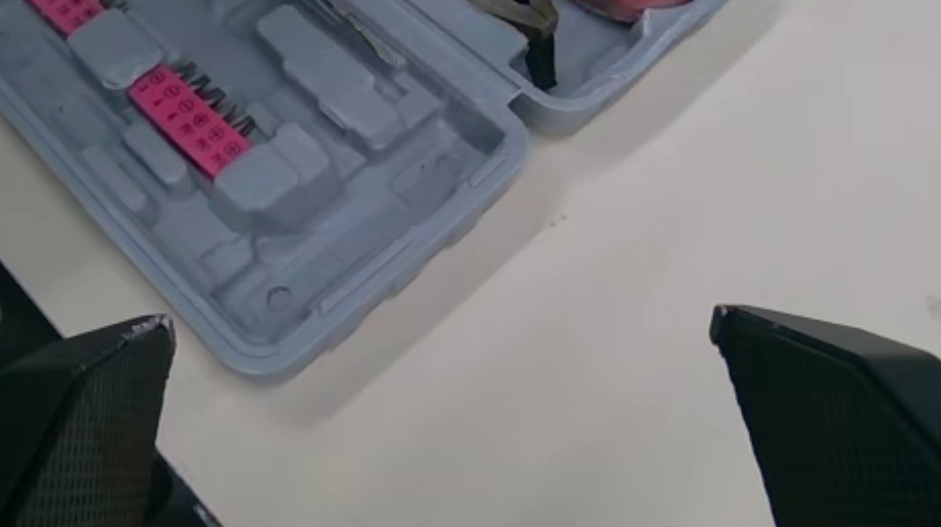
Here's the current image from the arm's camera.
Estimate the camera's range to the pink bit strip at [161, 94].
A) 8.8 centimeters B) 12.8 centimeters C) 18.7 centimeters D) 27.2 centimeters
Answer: D
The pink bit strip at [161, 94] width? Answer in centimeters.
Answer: 1.7 centimeters
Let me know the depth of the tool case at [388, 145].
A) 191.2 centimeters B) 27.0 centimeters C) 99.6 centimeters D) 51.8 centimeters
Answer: B
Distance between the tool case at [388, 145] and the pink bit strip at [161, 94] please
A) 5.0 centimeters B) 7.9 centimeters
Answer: B
